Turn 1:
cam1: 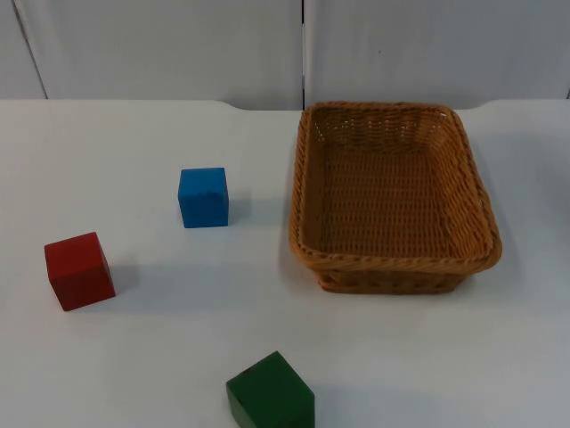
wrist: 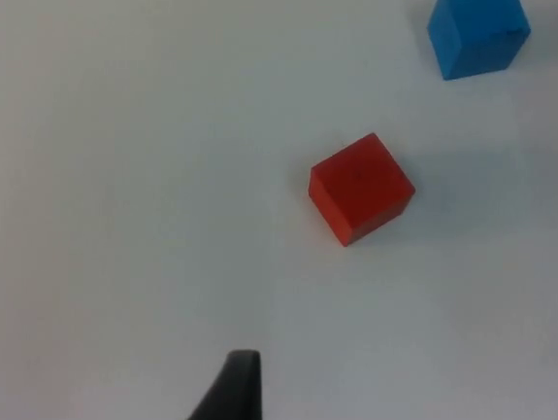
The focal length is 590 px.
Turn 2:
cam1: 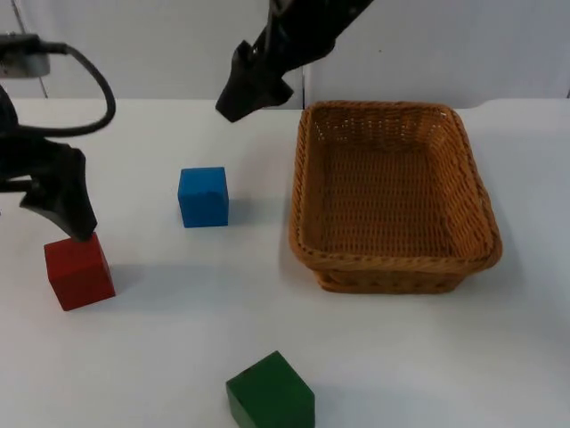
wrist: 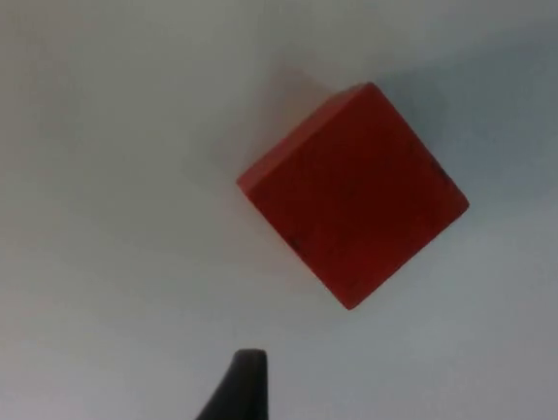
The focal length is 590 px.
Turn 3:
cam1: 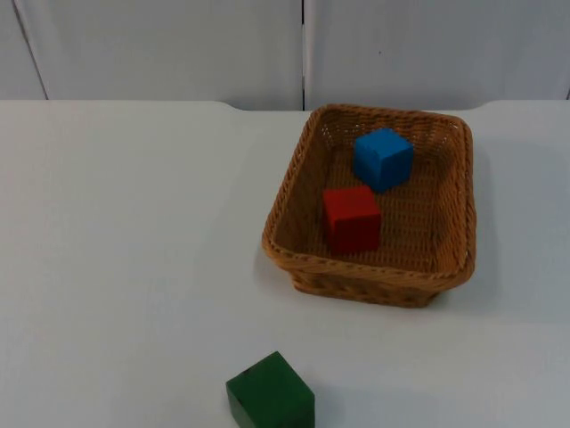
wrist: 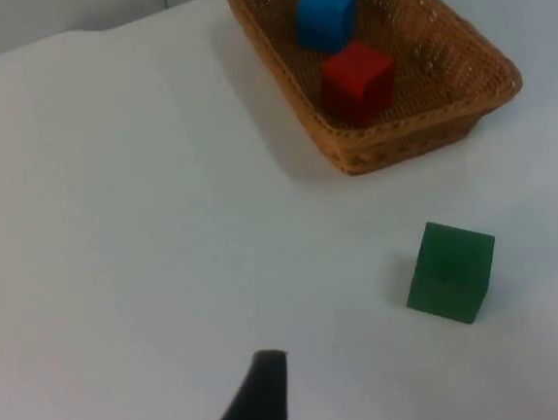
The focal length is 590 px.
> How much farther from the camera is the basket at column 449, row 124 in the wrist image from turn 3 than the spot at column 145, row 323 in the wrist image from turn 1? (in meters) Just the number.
0.111
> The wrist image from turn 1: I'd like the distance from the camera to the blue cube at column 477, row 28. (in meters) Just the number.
0.421
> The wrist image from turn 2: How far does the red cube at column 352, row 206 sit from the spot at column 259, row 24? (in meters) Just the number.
0.085
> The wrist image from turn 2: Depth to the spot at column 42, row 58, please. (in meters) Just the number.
0.216
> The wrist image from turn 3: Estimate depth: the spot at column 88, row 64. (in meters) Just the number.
0.675
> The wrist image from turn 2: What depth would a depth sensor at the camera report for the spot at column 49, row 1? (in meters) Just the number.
0.215
